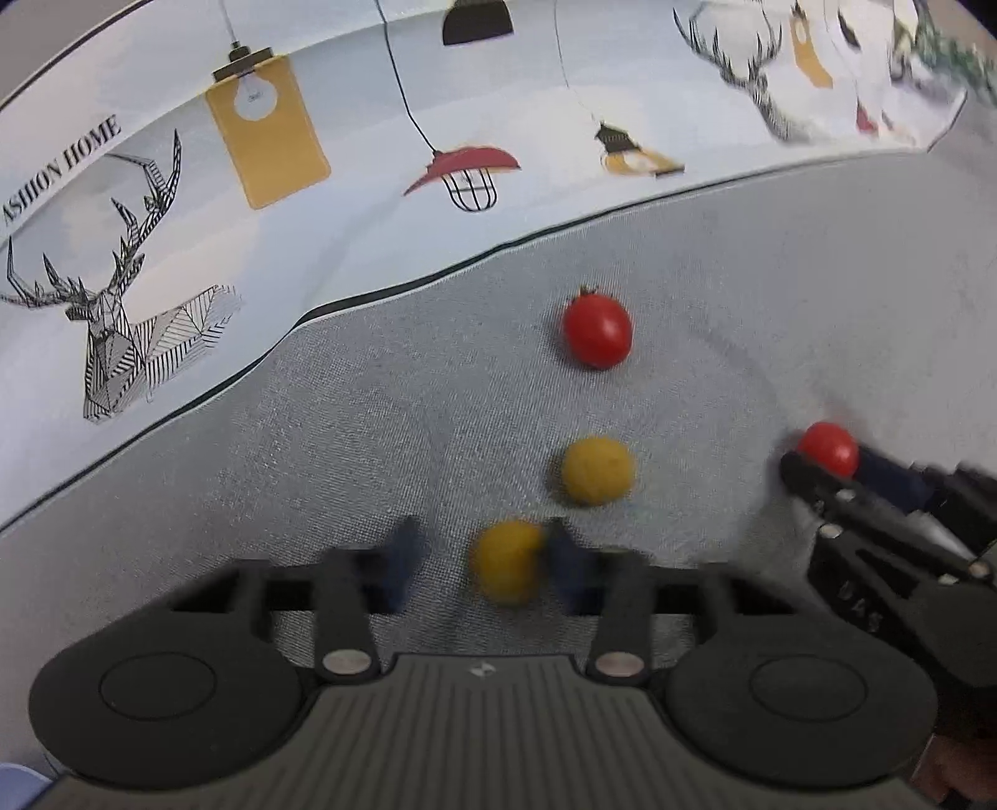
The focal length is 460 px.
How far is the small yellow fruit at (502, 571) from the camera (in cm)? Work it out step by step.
Physical size ≈ 2.8 cm
Edges: (499, 604), (509, 520)
Size in the image = sqrt((509 - 499)^2 + (604 - 520)^2) = 85 px
Depth = focal length * physical size / size in the image = 460 * 2.8 / 85 = 15.2 cm
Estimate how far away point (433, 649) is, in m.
0.143
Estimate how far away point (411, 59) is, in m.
0.249
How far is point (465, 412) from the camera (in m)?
0.187
